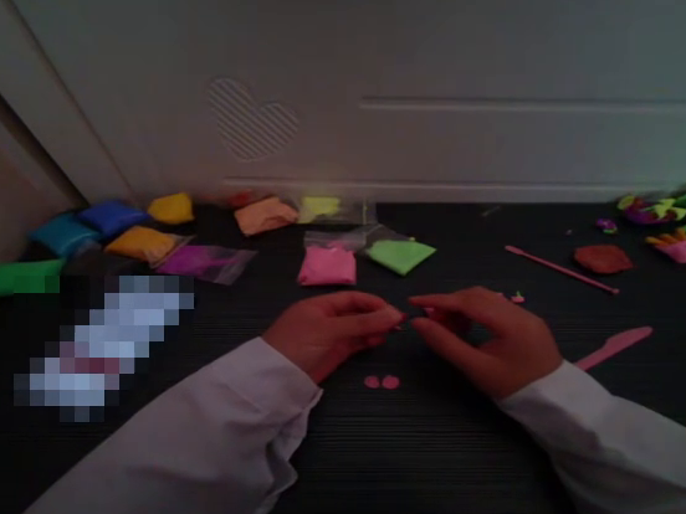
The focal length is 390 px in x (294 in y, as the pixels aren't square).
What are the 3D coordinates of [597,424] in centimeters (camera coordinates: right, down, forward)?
(13.8, 12.1, 21.0)

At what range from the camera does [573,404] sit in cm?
21.5

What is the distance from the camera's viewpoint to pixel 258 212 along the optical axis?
40.6 centimetres

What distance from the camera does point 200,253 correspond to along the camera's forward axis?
35.9cm

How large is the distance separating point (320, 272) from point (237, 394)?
0.537 feet

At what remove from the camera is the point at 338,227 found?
406mm

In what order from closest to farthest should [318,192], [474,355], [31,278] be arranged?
[474,355] < [31,278] < [318,192]

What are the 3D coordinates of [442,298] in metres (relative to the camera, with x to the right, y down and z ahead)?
(0.063, 0.036, 0.254)

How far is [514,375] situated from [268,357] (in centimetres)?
14.8

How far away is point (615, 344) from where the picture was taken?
12.71 inches

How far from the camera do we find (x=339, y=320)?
245 millimetres

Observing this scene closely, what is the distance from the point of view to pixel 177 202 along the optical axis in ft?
1.36

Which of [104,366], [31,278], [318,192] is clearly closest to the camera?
[104,366]

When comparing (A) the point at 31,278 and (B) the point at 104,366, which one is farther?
(A) the point at 31,278

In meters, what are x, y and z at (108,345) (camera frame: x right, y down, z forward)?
(-0.185, 0.092, 0.293)

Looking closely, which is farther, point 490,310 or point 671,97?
point 671,97

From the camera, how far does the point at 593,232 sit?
16.70 inches

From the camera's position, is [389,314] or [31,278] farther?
[31,278]

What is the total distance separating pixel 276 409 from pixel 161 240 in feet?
0.81

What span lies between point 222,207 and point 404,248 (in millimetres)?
199

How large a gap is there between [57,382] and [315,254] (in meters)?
0.24

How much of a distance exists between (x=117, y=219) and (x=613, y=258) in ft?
1.57

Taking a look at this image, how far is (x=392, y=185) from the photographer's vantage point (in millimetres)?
446
